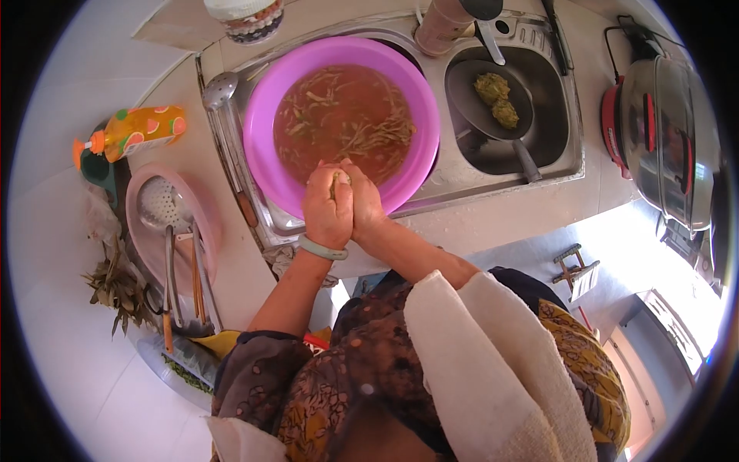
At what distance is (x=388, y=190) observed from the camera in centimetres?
43.5

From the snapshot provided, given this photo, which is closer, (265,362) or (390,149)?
(265,362)

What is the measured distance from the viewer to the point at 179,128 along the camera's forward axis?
327mm

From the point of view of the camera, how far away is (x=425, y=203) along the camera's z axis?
42.3 centimetres

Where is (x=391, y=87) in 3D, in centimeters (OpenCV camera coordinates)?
(4.5, -26.0, 38.9)

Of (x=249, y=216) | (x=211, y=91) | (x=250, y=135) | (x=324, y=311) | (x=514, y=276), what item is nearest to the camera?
(x=514, y=276)

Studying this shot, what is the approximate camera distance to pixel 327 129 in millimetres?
431

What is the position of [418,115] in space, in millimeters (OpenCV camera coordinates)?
(90, -193, 379)

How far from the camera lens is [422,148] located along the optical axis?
1.260 feet

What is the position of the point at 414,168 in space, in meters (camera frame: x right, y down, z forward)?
(0.083, -0.100, 0.401)

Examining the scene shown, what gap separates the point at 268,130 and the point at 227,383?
16.84 inches

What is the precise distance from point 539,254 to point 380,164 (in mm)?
1267

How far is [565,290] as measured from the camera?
3.921ft

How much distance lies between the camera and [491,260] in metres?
1.198

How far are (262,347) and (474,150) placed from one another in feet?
1.768

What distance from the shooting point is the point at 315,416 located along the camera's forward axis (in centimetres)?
15.7

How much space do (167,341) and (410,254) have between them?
588mm

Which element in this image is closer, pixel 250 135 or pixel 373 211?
pixel 373 211

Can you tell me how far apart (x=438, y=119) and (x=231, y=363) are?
18.32 inches

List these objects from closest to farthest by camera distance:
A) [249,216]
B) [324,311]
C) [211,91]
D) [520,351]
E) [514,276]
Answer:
[520,351]
[514,276]
[211,91]
[249,216]
[324,311]

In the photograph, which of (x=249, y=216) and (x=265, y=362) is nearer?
(x=265, y=362)

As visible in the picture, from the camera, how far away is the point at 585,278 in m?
0.888

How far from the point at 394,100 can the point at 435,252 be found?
29.2 centimetres
